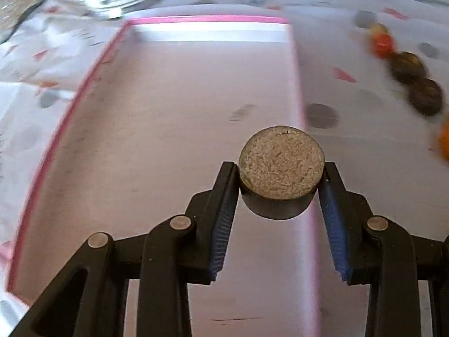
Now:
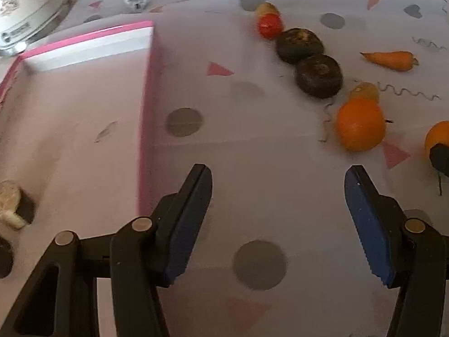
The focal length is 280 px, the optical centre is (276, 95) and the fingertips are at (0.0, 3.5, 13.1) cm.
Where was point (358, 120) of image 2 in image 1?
out of view
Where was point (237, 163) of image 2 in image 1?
[371, 158]
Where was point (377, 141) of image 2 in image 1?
out of view
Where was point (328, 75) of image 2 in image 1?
[435, 97]
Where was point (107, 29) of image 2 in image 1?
[236, 16]
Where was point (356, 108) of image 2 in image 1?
out of view
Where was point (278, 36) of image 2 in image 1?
[390, 56]
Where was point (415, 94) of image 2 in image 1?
out of view
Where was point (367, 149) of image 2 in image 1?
out of view
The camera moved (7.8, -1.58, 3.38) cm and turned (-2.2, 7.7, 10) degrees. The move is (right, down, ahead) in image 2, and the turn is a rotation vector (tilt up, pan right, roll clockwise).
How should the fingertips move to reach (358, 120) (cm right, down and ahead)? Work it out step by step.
In image 1: out of view, so can't triangulate
Depth by eye ≈ 18.5 cm
Right of the camera ≈ 5.6 cm
Down from the camera ≈ 1.7 cm
From the fingertips = (right, down, depth) − fingertips = (5.6, 1.7, 18.5) − (0.0, 3.5, 13.1) = (5.6, -1.8, 5.4) cm
Would the fingertips close on that exact spot? no
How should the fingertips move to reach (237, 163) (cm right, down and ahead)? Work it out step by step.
In image 1: (371, 158)
Lens distortion: too large to triangulate
Depth by eye ≈ 18.6 cm
Right of the camera = (x − centre x) × depth ÷ focal length = (237 − 276) × 18.6 ÷ 280 = -2.6 cm
Down from the camera = (y − centre y) × depth ÷ focal length = (163 − 95) × 18.6 ÷ 280 = 4.5 cm
From the fingertips = (right, down, depth) − fingertips = (-2.6, 4.5, 18.6) − (0.0, 3.5, 13.1) = (-2.6, 1.0, 5.5) cm
Would the fingertips close on that exact spot? no
